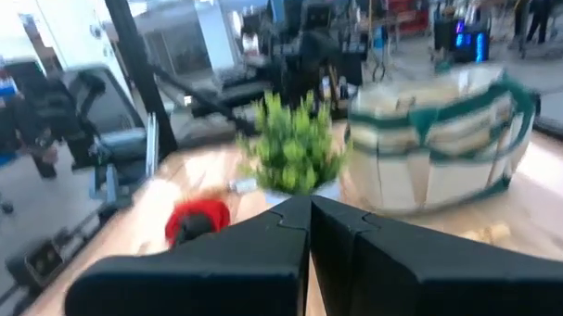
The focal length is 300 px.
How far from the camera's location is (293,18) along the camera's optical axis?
57.7cm

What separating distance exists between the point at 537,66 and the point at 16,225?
5.664 meters

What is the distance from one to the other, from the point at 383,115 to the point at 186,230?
249 mm

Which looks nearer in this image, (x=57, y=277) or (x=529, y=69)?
(x=57, y=277)

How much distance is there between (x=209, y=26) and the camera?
14.229ft

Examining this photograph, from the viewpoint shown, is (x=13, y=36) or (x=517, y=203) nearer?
(x=517, y=203)

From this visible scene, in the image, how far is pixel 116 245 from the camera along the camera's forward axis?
1.452 ft

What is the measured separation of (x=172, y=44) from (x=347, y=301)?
5009 mm

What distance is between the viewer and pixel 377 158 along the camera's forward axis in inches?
12.83

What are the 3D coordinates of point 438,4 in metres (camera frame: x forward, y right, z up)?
(4.567, 2.396, 2.353)

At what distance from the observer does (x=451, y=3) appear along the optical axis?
449.7 centimetres

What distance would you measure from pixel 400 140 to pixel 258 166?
0.152 meters

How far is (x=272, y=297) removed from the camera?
1.53 inches

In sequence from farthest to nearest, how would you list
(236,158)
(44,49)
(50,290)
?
(44,49), (236,158), (50,290)

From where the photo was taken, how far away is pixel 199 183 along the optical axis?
58.1 centimetres

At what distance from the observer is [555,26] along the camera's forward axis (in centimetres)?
411.6

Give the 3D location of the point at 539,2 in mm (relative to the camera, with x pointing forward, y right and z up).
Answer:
(4083, 3513, 2123)

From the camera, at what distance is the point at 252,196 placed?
0.490 m

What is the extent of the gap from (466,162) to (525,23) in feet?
17.787

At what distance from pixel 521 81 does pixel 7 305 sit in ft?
14.015

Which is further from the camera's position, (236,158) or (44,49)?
(44,49)

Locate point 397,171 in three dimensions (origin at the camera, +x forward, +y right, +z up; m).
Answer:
(0.327, 0.126, -0.015)

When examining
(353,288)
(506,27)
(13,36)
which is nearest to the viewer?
(353,288)
